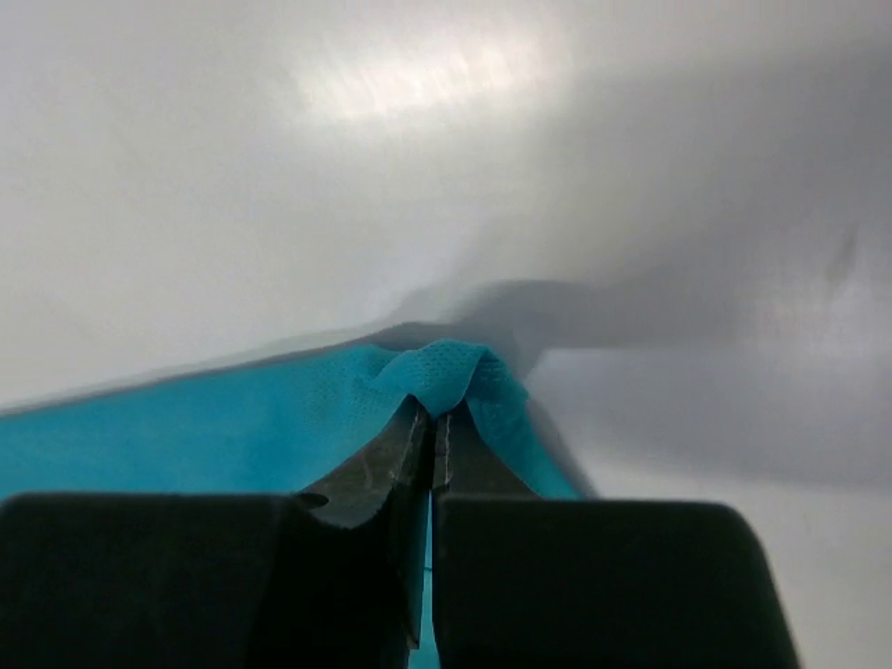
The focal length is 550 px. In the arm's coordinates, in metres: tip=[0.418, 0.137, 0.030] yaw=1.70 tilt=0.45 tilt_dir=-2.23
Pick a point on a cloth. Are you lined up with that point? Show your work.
Cloth: pixel (265, 428)
Where the gripper would land: (459, 363)
Gap right in the picture ≈ -0.074 m
Gap up in the picture ≈ -0.043 m
Picture right, in the arm's axes = (cos(yaw), sin(yaw)) = (cos(1.70), sin(1.70)) = (-0.129, 0.992)
Picture up, in the arm's axes = (-sin(yaw), cos(yaw)) = (-0.992, -0.129)
Move = gap right × picture right + gap up × picture up = -0.074 × (-0.129, 0.992) + (-0.043) × (-0.992, -0.129) = (0.052, -0.068) m
Goal = tip + move = (0.418, 0.137) + (0.052, -0.068) = (0.470, 0.069) m
Distance to move = √(0.052² + (-0.068)²) = 0.086 m
Lined up (within 0.02 m)? 0.086 ≥ 0.02, so no
